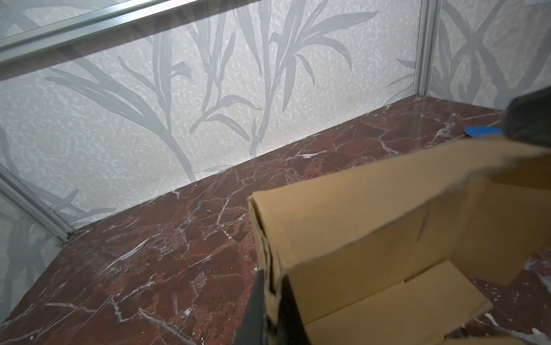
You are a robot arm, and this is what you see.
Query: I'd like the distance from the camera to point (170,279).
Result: 33.0 cm.
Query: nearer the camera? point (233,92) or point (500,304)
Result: Point (500,304).
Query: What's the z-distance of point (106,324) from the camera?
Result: 29.8 cm.
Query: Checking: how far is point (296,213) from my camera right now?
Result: 8.7 cm.
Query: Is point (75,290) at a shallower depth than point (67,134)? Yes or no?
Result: Yes.
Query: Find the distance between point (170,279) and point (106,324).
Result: 10.1 cm.
